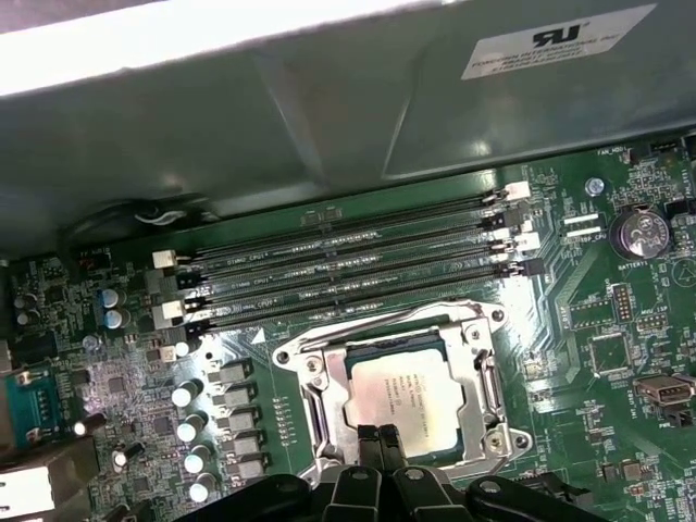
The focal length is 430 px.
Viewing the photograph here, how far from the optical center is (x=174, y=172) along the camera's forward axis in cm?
11.9

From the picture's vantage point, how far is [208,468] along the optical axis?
18.7 centimetres

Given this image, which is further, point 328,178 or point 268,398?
point 268,398

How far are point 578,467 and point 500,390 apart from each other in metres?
0.050

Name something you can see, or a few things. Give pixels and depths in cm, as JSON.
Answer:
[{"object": "cpu cover", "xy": [480, 375], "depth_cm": 18.0}, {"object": "case wall", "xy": [326, 120], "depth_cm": 10.0}]

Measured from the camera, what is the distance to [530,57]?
3.31 inches

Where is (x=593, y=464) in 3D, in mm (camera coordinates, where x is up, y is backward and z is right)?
(-86, -185, 107)

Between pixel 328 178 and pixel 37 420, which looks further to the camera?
pixel 37 420

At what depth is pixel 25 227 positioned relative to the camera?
14.5 centimetres

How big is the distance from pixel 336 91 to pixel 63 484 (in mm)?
181

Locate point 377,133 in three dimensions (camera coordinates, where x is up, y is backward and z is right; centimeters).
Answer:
(3.6, -11.5, 0.8)

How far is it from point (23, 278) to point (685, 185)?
29.3cm

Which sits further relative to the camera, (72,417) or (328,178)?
(72,417)

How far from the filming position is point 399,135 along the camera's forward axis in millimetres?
121

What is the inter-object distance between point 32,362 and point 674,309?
0.280 m

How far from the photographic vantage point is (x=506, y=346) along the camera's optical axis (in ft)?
0.609

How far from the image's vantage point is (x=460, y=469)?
183mm

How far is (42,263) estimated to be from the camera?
0.619 feet
